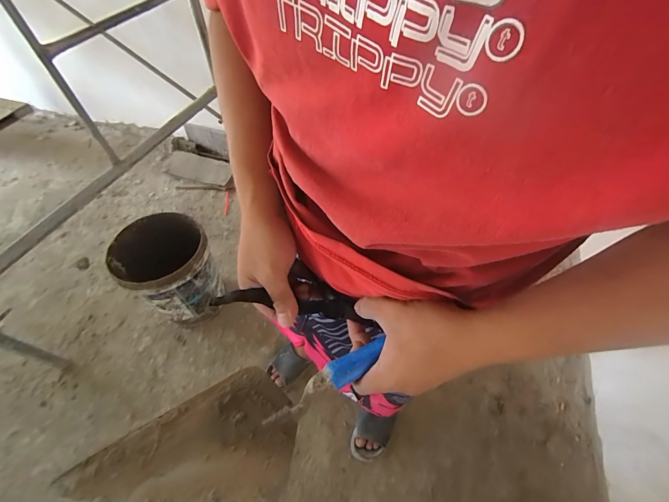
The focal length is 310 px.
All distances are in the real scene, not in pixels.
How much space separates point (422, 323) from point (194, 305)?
1.071 meters

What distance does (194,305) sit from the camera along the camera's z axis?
3.769ft

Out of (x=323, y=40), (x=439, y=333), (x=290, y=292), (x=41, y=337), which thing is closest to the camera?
(x=323, y=40)

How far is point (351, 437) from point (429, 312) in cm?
92.7

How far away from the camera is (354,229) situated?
23.4 cm

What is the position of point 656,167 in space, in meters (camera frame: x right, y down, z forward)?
(0.135, -0.035, 0.130)

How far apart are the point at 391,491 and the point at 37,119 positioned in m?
2.788

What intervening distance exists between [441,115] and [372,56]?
0.160 feet

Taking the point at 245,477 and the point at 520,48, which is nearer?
the point at 520,48

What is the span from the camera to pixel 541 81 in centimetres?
12.9

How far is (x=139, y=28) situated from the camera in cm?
135.1

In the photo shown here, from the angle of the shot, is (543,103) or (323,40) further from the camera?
(323,40)

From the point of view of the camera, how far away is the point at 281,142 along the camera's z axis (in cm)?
28.3

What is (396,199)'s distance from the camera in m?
0.224

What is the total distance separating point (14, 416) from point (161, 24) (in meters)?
1.659

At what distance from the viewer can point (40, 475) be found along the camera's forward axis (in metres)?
0.957

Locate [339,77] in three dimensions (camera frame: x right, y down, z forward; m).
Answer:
(0.003, -0.110, 0.197)

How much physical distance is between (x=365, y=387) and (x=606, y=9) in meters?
0.293

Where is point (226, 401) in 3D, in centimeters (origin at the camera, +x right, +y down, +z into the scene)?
(-11.2, 15.6, 32.4)

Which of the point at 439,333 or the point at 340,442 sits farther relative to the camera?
the point at 340,442

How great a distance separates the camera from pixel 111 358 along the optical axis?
3.860ft

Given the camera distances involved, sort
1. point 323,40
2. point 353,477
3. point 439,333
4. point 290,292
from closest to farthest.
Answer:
point 323,40, point 439,333, point 290,292, point 353,477

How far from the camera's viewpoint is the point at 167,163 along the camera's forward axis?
1.885 metres
